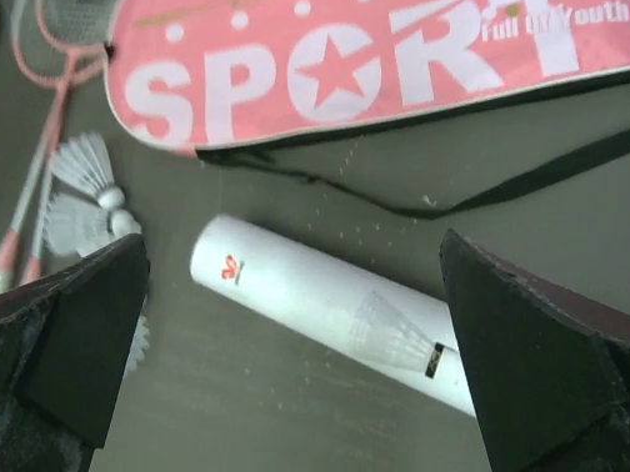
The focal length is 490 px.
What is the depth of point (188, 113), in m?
0.493
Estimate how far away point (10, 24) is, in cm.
64.9
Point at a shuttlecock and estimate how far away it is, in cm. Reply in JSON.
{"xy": [80, 162], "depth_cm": 49.7}
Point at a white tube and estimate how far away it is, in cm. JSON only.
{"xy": [380, 322], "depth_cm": 35.1}
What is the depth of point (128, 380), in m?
0.473
